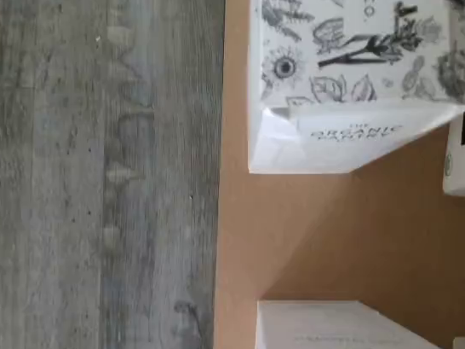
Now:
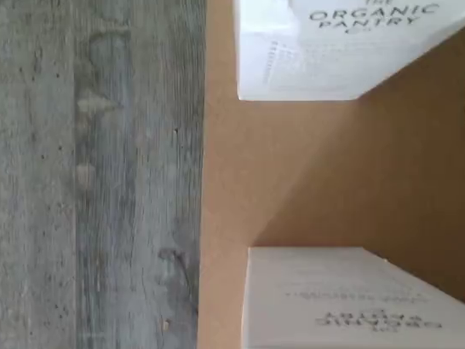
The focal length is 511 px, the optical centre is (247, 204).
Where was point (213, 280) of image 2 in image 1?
[226, 330]
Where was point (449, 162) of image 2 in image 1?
[430, 226]
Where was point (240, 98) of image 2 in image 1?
[251, 171]
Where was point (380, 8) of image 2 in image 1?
[360, 129]
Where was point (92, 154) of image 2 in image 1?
[117, 217]
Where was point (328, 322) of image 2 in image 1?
out of view
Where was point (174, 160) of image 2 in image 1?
[189, 223]
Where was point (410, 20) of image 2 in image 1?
[382, 134]
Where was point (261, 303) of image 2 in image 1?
[276, 345]
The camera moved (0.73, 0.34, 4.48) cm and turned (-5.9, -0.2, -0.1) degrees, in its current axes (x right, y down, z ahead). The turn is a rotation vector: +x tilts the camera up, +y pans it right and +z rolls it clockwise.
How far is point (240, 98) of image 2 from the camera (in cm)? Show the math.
In image 1: (251, 171)
Lens distortion: small
Corrected for the turn = (251, 171) rotated by (5.9, 0.2, 0.1) degrees = (253, 118)
Shift in y = 118 - 98 = 20 px
Pixels from centre = 118 - 204 = -86 px
Depth = (focal length * move down - pixels from centre * move ahead) / shift = (511 * 0.34 - (-86) * 4.48) / 20 = (173.74 - (-385.28)) / 20 = 559.02 / 20 = 28.0 cm
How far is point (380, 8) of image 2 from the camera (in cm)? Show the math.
In image 1: (360, 129)
Lens distortion: small
Corrected for the turn = (360, 129) rotated by (5.9, 0.2, 0.1) degrees = (364, 74)
Shift in y = 74 - 8 = 66 px
Pixels from centre = 74 - 204 = -130 px
Depth = (focal length * move down - pixels from centre * move ahead) / shift = (511 * 0.34 - (-130) * 4.48) / 66 = (173.74 - (-582.4)) / 66 = 756.14 / 66 = 11.5 cm
